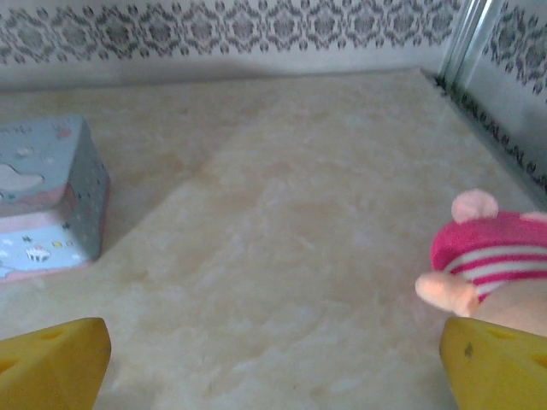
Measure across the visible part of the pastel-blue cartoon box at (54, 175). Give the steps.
Physical size ≈ 14.2 cm
Edges: (54, 117), (54, 272)
Size in the image = 272 - 117 = 155 px
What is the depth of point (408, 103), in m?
0.470
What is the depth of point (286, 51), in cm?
51.4
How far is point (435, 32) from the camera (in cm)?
51.2
